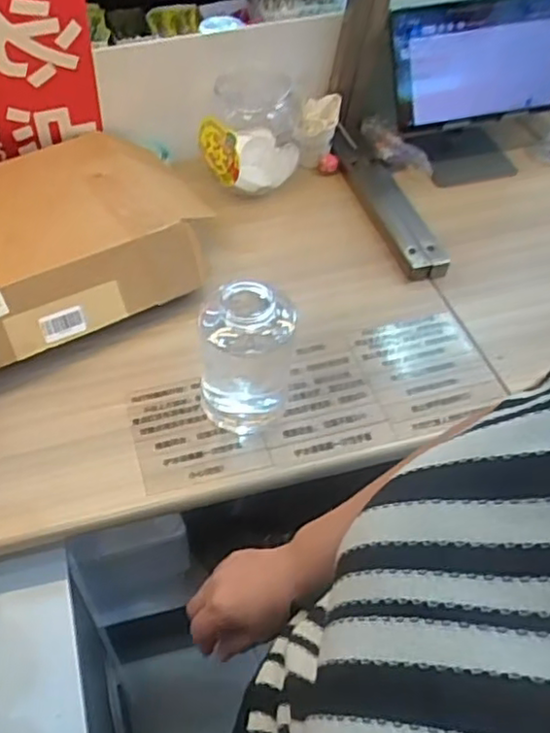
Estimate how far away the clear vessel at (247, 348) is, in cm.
71.3
